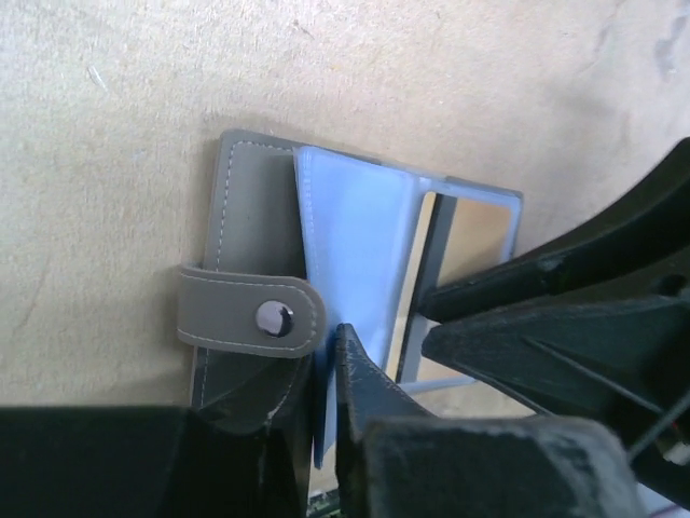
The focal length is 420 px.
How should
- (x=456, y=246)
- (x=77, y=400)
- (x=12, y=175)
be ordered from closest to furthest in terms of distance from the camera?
(x=12, y=175)
(x=77, y=400)
(x=456, y=246)

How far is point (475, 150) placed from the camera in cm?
19.1

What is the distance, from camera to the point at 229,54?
12.2 cm

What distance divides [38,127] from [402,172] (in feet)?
0.36

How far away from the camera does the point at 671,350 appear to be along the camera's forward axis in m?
0.14

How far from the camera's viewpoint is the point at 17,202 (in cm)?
10.3

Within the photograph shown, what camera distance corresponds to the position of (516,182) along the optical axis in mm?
214

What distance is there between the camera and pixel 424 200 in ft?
0.54

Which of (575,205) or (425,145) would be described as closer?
(425,145)

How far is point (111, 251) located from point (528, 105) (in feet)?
0.63

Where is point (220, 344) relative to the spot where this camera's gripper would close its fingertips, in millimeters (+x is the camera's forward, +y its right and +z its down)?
(-28, -29, -1)

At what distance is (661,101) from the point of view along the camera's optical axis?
0.28m

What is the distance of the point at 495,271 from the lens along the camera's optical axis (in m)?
0.17

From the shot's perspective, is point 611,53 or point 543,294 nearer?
point 543,294

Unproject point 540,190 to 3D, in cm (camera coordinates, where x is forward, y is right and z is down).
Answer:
(22.7, 10.4, -3.9)

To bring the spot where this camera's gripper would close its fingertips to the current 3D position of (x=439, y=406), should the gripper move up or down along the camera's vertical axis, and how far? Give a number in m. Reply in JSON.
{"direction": "down", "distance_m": 0.051}

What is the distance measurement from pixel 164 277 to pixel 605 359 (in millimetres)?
148

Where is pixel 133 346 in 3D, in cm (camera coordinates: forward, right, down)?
(12.6, -6.6, 2.6)

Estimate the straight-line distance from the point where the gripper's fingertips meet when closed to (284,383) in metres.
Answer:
0.06

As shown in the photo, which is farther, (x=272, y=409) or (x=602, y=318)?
(x=602, y=318)

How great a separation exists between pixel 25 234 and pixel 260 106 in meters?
0.07

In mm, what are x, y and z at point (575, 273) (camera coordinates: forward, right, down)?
(165, 89, 4)

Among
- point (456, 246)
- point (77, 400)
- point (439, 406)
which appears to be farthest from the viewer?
point (439, 406)

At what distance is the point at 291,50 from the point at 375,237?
0.07 meters

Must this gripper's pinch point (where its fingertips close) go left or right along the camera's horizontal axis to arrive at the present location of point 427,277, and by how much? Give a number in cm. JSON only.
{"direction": "right", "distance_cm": 4.1}

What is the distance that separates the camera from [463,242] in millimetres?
184

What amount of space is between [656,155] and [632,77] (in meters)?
0.07
